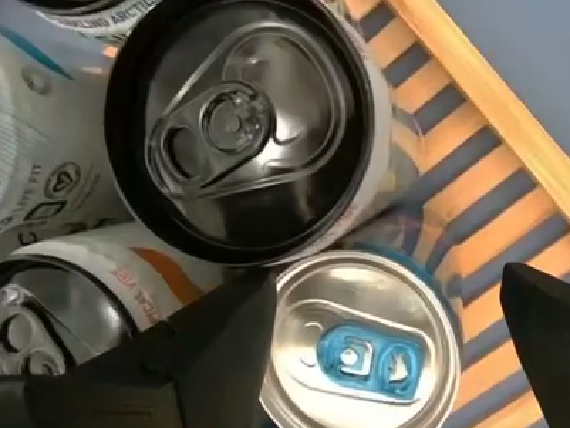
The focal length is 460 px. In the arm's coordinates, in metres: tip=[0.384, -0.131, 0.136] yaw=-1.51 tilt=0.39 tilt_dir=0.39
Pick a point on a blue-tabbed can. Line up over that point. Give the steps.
Blue-tabbed can: at (357, 356)
Where the gripper would land: (388, 284)
Offset right in the picture ≈ -0.007 m
Offset up in the picture ≈ -0.018 m
Picture right, in the arm's axes = (cos(yaw), sin(yaw)) = (cos(-1.51), sin(-1.51)) = (0.061, -0.998)
Picture up, in the arm's axes = (-sin(yaw), cos(yaw)) = (0.998, 0.061)
Move = offset right × picture right + offset up × picture up = -0.007 × (0.061, -0.998) + (-0.018) × (0.998, 0.061) = (-0.018, 0.006) m
Target = tip + move = (0.384, -0.131) + (-0.018, 0.006) = (0.366, -0.125) m
Distance to move = √((-0.018)² + 0.006²) = 0.019 m
Lined up to begin with (within 0.02 m)? 0.019 < 0.02, so yes
